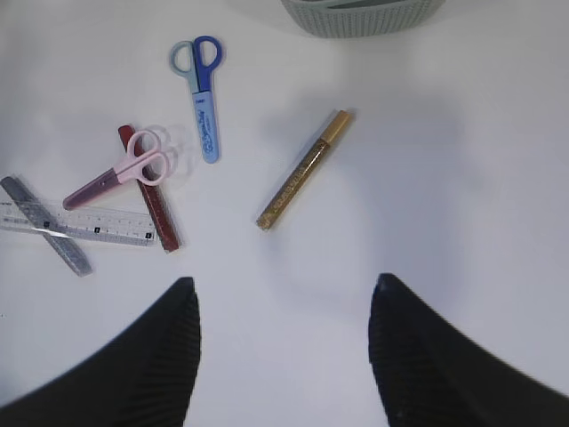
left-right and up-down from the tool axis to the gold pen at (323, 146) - Right by 0.042m, down by 0.047m
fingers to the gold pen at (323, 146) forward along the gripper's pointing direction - 0.275m
